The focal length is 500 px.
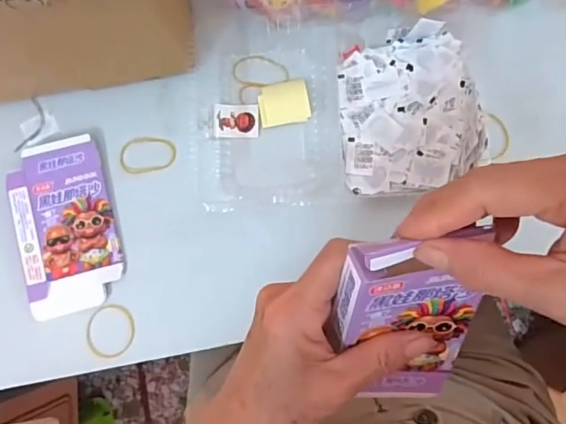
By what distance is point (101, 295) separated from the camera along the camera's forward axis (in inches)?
16.97

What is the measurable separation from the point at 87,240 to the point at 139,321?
8.4 cm

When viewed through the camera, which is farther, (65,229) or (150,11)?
(65,229)

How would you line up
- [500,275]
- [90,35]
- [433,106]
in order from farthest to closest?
1. [433,106]
2. [90,35]
3. [500,275]

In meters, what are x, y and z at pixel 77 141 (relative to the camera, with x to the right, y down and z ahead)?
(-0.185, -0.064, 0.444)

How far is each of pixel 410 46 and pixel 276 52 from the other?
0.120m

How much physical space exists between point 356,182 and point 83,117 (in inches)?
10.16

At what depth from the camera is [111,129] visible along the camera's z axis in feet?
1.496

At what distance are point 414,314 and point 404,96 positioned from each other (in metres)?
0.231

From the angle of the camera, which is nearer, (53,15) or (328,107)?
(53,15)

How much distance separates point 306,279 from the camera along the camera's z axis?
247 millimetres

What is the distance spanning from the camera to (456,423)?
36.6 centimetres

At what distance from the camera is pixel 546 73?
464 mm

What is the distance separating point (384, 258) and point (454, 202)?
3.9 cm

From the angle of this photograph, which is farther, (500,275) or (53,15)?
(53,15)

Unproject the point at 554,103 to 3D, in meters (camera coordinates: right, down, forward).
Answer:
(0.256, -0.103, 0.469)

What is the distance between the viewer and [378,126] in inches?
16.79

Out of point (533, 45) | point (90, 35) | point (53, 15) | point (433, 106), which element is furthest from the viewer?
point (533, 45)

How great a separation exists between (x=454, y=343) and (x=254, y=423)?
115mm

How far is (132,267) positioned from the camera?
0.439 metres

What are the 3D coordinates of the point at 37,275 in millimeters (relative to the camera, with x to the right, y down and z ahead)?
(-213, 55, 432)

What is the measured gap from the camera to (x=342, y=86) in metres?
0.438

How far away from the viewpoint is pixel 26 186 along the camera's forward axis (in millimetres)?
439
